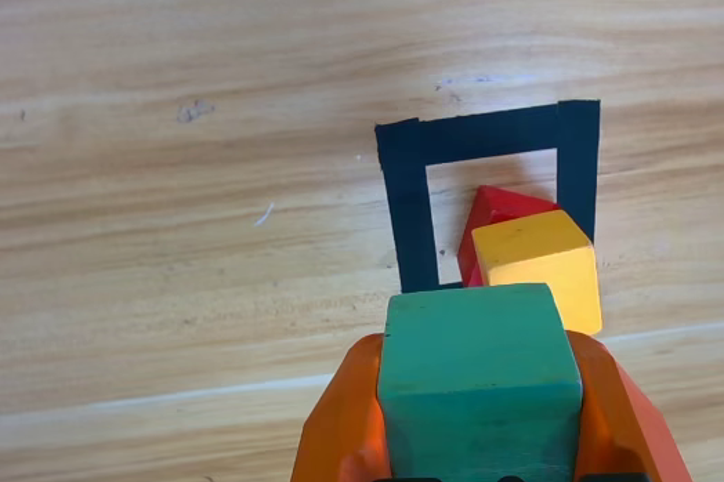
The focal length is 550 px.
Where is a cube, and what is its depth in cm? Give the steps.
Location: (480, 380)
Edge pixels: (379, 395), (582, 385)
Apparent size = sqrt((582 - 379)^2 + (395 - 385)^2) = 203 px
Actual size: about 4.2 cm
Distance from the camera = focal length * actual size / apparent size = 550 * 4.2 / 203 = 11.4 cm
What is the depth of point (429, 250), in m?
0.28
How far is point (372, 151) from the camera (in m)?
0.25
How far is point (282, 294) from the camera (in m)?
0.28
